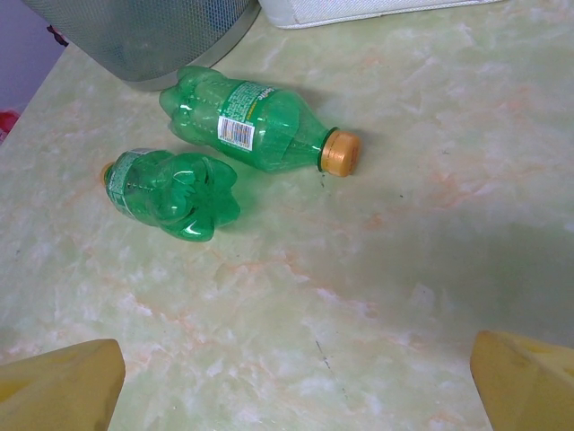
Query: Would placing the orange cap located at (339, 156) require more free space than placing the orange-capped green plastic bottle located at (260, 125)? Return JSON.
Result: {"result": "no"}
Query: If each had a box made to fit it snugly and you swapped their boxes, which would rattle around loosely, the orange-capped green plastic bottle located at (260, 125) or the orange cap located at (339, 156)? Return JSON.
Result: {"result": "the orange cap"}
